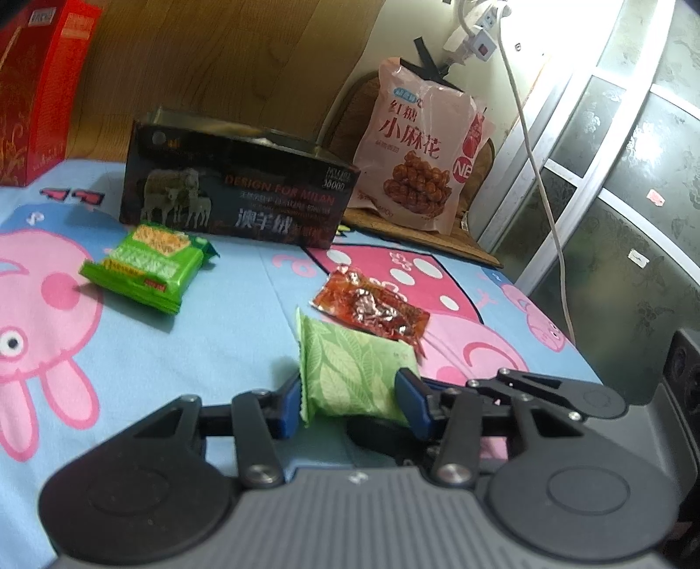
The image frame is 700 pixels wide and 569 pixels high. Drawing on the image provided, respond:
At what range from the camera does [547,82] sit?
1.642 feet

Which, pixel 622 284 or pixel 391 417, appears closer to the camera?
pixel 391 417

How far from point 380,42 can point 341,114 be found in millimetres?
133

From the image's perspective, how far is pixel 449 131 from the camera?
0.42 meters

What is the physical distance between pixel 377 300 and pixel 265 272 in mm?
89

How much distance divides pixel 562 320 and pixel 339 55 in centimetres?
55.6

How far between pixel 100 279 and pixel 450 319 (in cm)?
28.3

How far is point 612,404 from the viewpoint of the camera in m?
0.13

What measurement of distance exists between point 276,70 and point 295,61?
28 millimetres

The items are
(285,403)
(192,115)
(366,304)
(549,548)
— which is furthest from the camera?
(192,115)

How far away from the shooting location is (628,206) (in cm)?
40.9

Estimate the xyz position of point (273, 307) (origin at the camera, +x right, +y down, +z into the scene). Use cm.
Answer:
(-5.5, 0.5, 20.8)

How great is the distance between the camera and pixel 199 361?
14.9 cm

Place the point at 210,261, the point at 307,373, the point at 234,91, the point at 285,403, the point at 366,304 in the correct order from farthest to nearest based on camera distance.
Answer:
the point at 234,91
the point at 366,304
the point at 210,261
the point at 307,373
the point at 285,403

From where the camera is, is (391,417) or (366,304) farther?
(366,304)

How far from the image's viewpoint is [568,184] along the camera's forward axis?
0.53 m

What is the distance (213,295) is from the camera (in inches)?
7.54

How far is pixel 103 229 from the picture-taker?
0.19 metres

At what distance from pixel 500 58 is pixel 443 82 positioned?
0.16m

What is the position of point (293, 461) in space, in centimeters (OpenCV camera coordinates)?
(-2.9, 7.1, 13.0)

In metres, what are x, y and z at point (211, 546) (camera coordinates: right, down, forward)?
(-0.024, 0.041, 0.038)

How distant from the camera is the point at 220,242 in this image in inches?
9.55

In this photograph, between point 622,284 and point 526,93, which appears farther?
point 526,93
